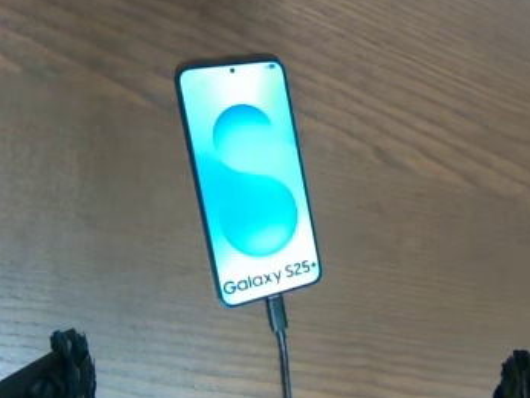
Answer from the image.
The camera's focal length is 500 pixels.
Report the longest visible dimension of the phone.
0.159 meters
I'm curious how wide the phone is.
0.075 meters
